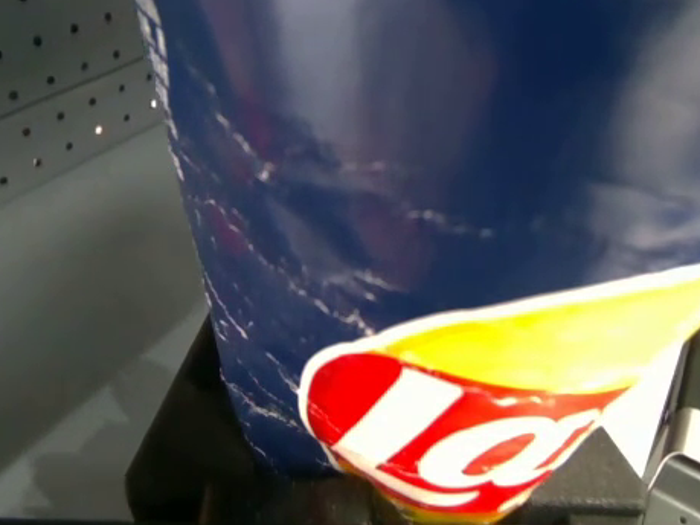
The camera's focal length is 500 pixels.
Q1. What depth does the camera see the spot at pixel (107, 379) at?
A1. ~24.4cm

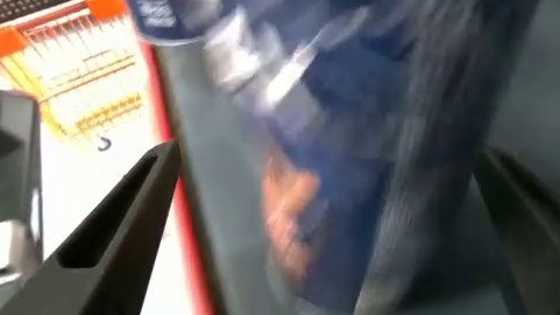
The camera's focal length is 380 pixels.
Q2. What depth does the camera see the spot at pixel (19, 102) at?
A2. ~46.3cm

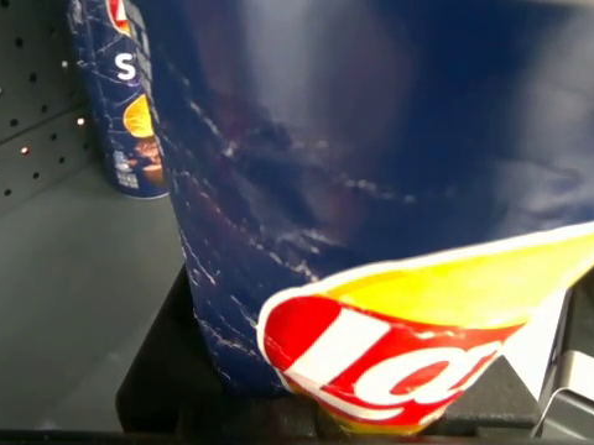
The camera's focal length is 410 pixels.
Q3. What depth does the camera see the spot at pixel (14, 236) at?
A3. ~28.4cm

